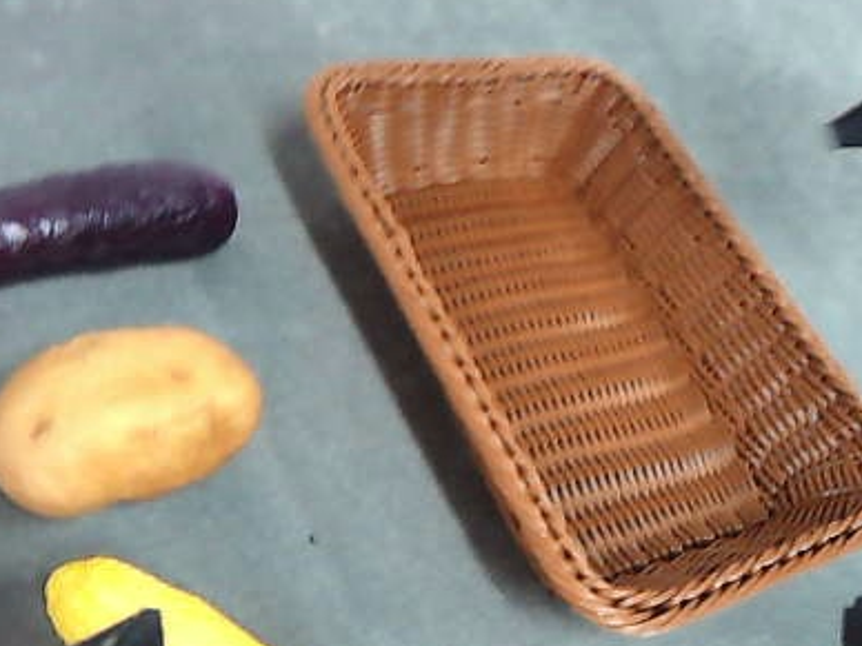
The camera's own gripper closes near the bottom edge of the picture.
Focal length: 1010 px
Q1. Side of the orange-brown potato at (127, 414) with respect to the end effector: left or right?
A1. Should be left.

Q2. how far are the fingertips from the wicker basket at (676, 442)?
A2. 14.3 inches, roughly.

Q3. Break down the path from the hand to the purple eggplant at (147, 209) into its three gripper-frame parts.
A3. Looks like 5.8 inches left, 0.5 inches up and 12.1 inches forward.

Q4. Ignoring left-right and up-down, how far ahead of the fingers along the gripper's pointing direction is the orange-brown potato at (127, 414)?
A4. It's 8.1 inches.

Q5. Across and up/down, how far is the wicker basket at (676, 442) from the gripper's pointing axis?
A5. Aligning the claw with the wicker basket at (676, 442) in gripper coordinates takes 3.2 inches right and 4.1 inches down.

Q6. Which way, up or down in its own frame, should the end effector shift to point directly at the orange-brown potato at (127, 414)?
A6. For pointing at the orange-brown potato at (127, 414), the required vertical shift in the gripper's own frame is down.

